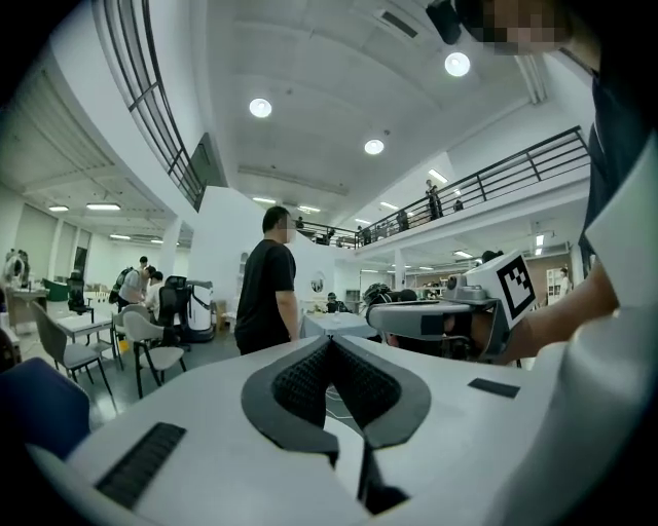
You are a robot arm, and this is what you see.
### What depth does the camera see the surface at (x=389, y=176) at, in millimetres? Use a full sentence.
In camera coordinates, the surface at (x=389, y=176) has a depth of 6637 millimetres.

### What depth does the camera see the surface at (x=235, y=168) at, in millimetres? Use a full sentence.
In camera coordinates, the surface at (x=235, y=168) has a depth of 6347 millimetres.

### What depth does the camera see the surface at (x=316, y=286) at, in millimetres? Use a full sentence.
In camera coordinates, the surface at (x=316, y=286) has a depth of 5280 millimetres.

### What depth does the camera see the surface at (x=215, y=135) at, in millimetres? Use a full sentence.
In camera coordinates, the surface at (x=215, y=135) has a depth of 3439 millimetres.

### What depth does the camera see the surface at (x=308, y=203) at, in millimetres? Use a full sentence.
In camera coordinates, the surface at (x=308, y=203) has a depth of 9758 millimetres.

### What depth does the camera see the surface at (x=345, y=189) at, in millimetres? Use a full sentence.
In camera coordinates, the surface at (x=345, y=189) has a depth of 8209 millimetres.

